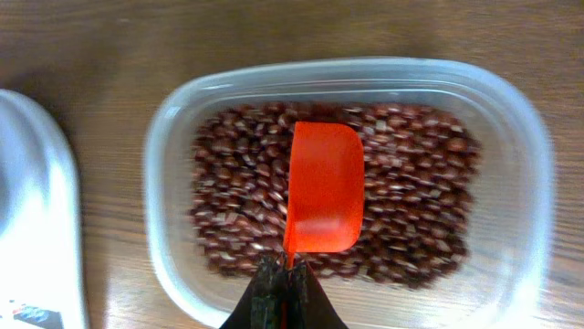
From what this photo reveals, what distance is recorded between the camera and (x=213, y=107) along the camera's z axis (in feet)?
0.46

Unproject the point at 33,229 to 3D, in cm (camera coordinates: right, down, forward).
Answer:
(-19.3, 5.0, 22.1)

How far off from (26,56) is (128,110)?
0.381 feet

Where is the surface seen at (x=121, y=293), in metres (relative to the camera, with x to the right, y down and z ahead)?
(-0.140, 0.108, 0.246)

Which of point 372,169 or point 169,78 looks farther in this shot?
point 169,78

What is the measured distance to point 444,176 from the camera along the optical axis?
0.14 m

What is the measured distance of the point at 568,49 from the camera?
15.3cm

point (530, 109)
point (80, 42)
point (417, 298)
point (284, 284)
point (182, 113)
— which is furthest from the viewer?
point (80, 42)

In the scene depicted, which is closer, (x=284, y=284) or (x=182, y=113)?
(x=284, y=284)

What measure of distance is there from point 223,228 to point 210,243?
0.01m

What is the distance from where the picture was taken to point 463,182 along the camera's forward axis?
0.442 ft

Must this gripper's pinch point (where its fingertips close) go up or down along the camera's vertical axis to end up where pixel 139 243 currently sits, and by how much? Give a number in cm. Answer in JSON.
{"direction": "down", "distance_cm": 2.9}

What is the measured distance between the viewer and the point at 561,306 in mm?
162

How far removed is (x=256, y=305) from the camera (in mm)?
63

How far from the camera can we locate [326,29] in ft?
0.60

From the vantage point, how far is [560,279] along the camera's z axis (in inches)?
6.36

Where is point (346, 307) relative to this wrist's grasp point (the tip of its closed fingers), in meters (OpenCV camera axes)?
(0.038, 0.060, 0.100)

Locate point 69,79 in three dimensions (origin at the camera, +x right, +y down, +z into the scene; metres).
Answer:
(-0.182, -0.070, 0.242)

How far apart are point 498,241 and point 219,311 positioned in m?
0.16

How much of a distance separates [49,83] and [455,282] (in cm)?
34.1

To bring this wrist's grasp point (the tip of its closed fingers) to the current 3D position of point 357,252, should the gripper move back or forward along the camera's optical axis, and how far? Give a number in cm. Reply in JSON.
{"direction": "forward", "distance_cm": 5.4}

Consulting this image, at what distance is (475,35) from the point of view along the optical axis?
0.16 meters

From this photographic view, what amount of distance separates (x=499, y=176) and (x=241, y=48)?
176 mm

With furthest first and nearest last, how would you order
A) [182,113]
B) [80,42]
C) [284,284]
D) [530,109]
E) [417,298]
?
[80,42]
[417,298]
[530,109]
[182,113]
[284,284]

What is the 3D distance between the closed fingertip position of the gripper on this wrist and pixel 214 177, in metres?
0.07

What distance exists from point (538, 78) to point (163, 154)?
0.20 metres

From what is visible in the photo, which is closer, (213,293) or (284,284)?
(284,284)
